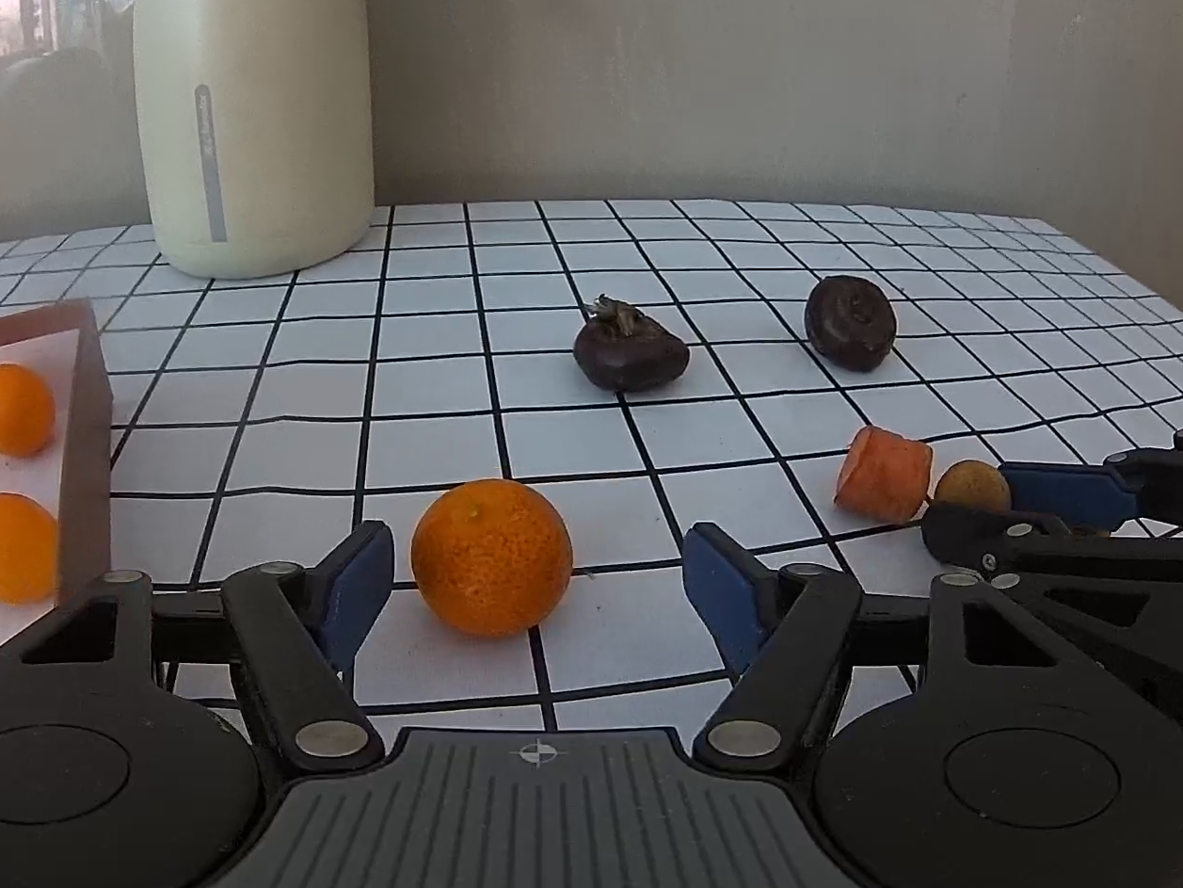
Of the grid-patterned tablecloth @ column 446, row 319 and the mandarin @ column 490, row 557, the camera is farther from the grid-patterned tablecloth.
The real-world width of the mandarin @ column 490, row 557 is close to 3.9 centimeters.
The actual distance between the mandarin @ column 490, row 557 and the cream thermal jug @ column 258, row 27 is close to 27.3 centimeters.
